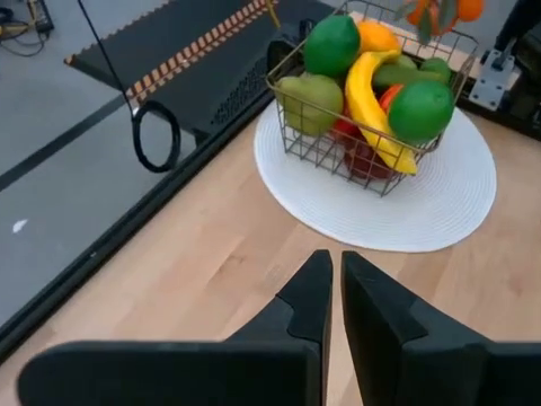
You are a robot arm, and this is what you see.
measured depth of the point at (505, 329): 39 cm
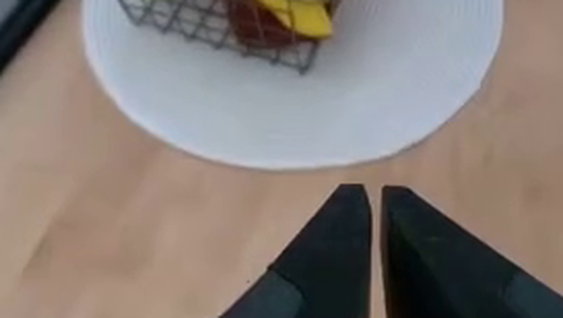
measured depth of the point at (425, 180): 50 cm
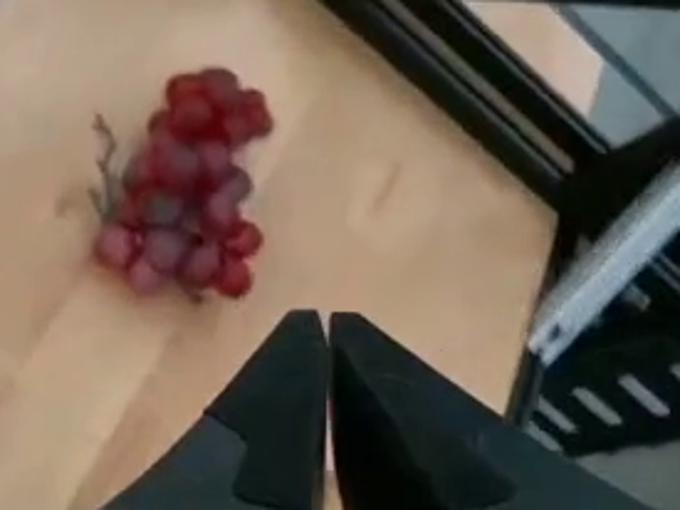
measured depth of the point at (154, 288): 35 cm
